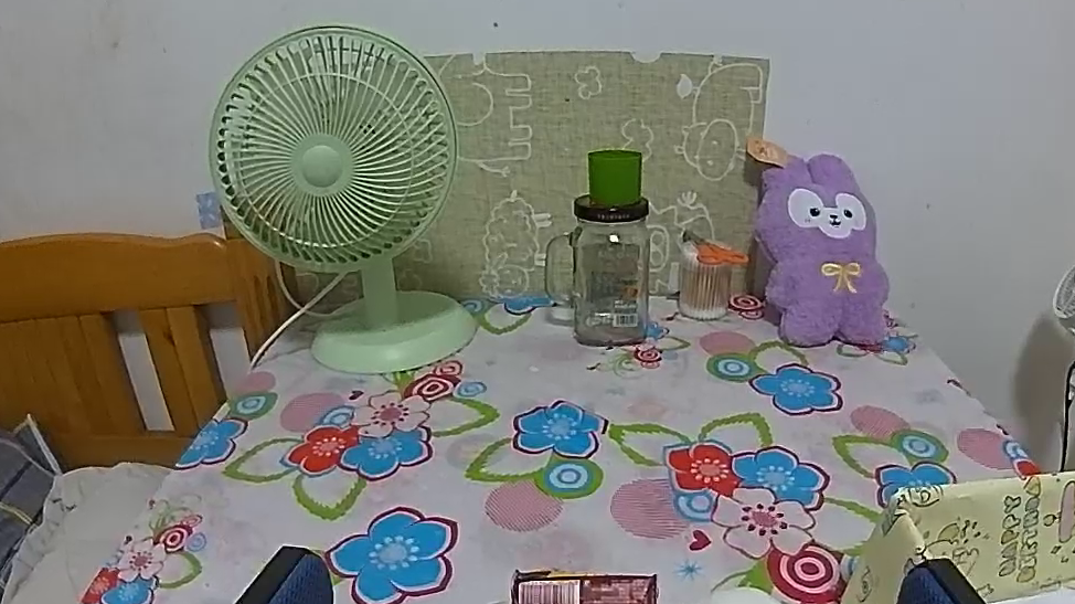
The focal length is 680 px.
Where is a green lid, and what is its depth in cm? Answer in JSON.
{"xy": [615, 178], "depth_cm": 62.1}
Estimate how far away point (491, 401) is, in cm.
58.1
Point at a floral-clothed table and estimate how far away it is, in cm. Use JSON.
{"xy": [492, 469], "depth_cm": 49.2}
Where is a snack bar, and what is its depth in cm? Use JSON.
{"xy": [587, 594], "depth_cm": 32.2}
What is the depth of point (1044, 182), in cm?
77.4
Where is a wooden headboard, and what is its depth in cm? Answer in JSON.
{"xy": [54, 336], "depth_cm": 72.7}
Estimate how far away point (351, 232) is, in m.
0.53
